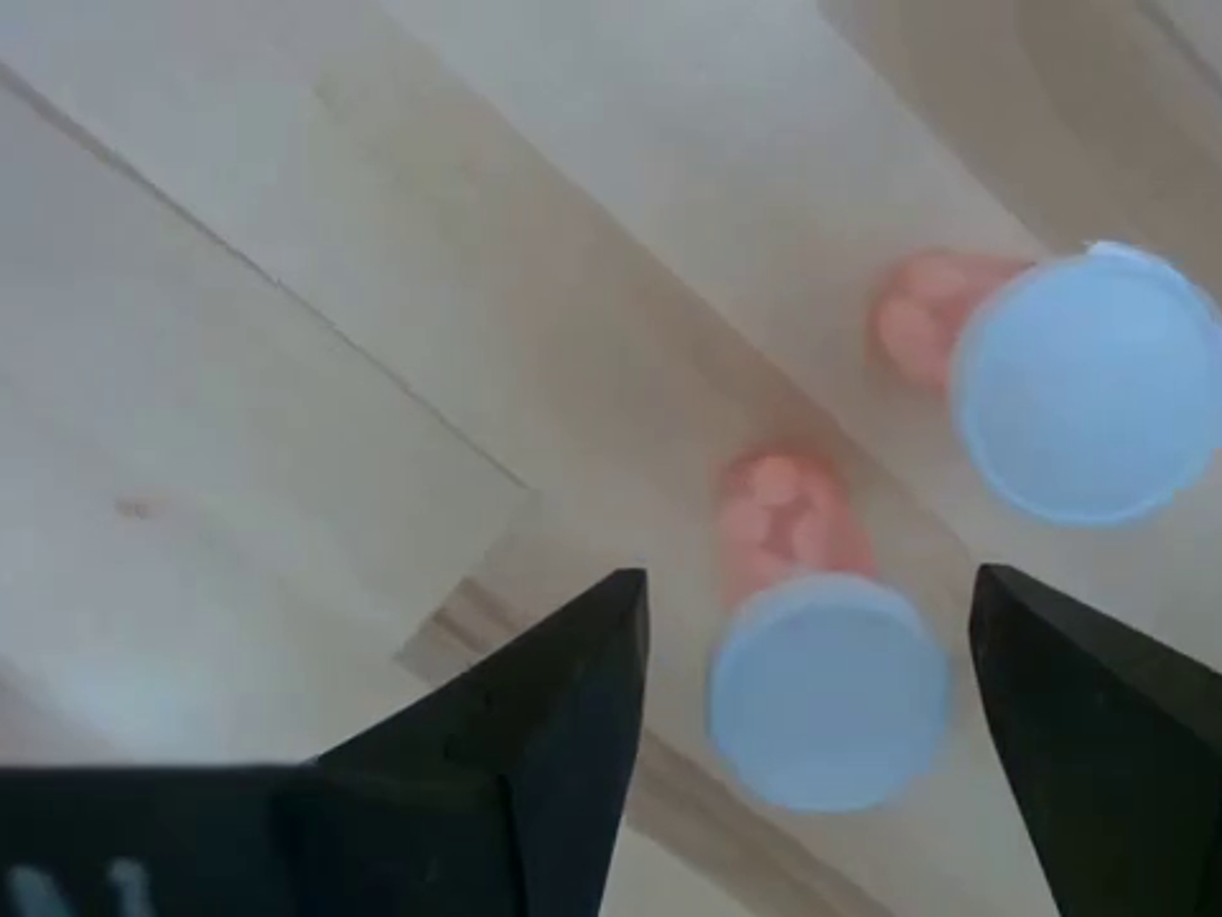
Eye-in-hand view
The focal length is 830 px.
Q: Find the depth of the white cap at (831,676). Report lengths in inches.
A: 3.5 inches.
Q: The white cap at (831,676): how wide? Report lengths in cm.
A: 2.6 centimeters.
